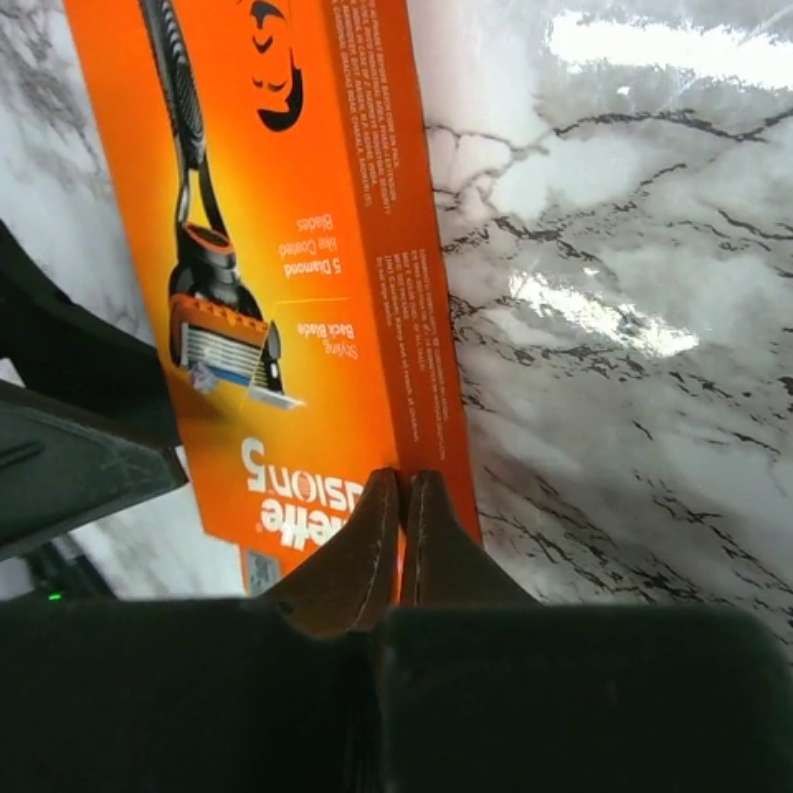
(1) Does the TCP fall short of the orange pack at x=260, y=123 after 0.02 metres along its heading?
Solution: Yes
